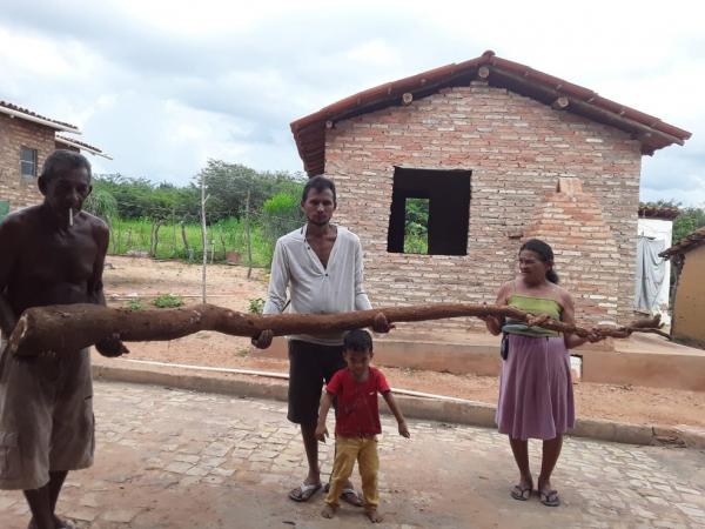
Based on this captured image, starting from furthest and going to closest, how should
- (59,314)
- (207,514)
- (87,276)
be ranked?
(207,514), (87,276), (59,314)

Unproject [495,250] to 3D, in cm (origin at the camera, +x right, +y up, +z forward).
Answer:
(196, 19, 714)

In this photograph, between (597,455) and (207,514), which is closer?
(207,514)

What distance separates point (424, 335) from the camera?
710 centimetres

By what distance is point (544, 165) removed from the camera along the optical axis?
7078 millimetres

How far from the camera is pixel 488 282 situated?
7156mm

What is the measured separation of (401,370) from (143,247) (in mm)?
17616

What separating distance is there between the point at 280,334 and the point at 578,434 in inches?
135

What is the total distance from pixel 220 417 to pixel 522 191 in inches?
193

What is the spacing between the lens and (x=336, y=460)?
2.91 meters

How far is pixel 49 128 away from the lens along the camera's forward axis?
14.6m

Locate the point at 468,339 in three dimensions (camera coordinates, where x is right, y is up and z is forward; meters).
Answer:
(1.55, -1.00, 6.99)

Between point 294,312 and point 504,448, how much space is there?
2.40 metres

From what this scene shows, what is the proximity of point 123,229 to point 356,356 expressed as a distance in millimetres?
22236

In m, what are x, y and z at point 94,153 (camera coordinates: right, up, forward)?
(-8.33, 3.59, 16.81)

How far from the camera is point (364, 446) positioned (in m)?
2.91

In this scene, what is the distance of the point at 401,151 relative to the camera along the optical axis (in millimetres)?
7215

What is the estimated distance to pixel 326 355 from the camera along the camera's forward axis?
3.04m

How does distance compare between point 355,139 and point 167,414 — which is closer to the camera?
point 167,414

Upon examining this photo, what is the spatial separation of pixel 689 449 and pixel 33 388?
5065mm

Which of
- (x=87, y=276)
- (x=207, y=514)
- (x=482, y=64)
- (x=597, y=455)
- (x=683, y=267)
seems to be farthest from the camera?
(x=683, y=267)

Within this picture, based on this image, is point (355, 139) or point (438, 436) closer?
point (438, 436)

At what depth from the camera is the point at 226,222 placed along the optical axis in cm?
2698
